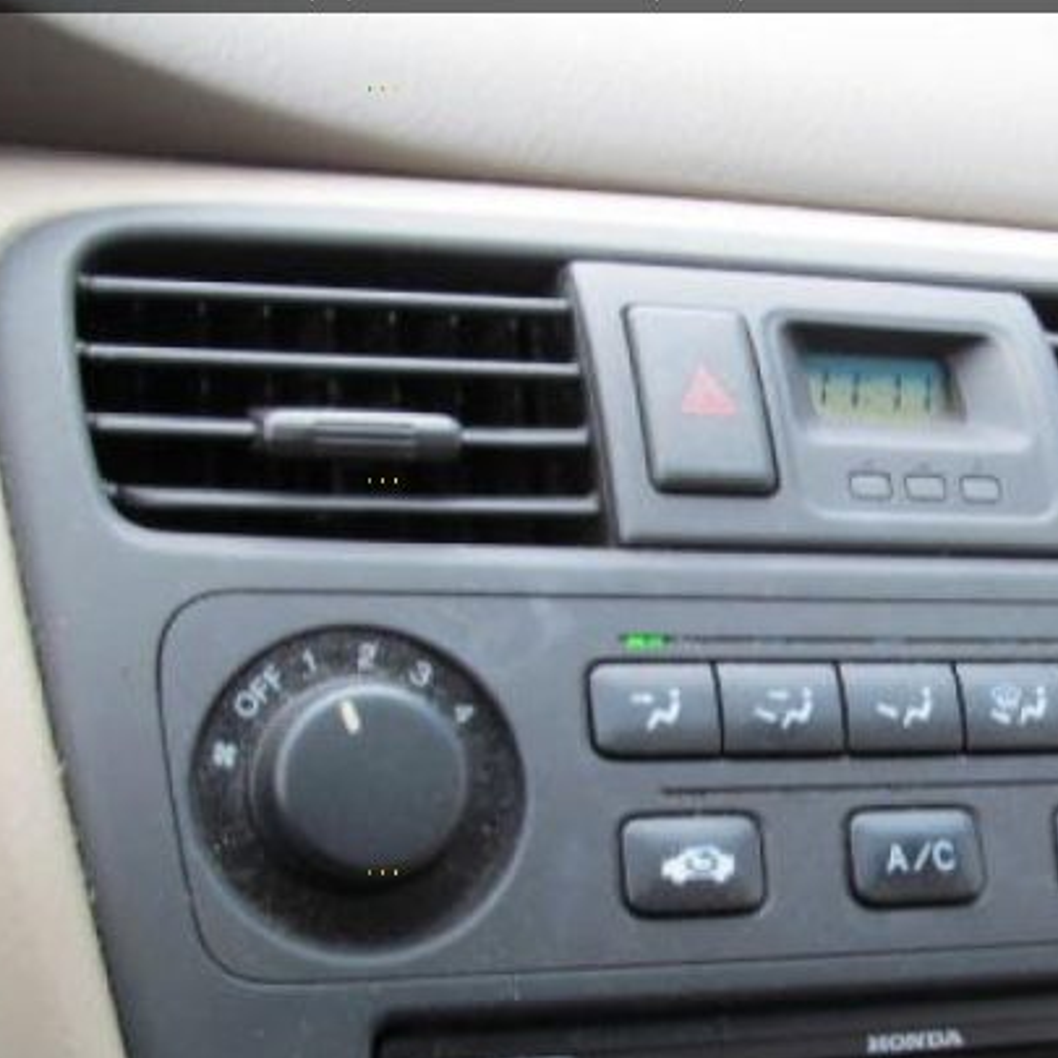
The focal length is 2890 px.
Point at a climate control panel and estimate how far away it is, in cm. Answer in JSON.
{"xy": [795, 774], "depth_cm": 53.8}
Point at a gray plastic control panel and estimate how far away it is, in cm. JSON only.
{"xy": [832, 416], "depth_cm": 56.9}
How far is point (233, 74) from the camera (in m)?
0.542
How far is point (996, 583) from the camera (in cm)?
56.1
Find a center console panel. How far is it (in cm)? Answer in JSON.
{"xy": [771, 839], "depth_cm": 53.6}
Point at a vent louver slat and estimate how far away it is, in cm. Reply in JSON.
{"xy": [338, 393], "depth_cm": 53.5}
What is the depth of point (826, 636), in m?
0.546
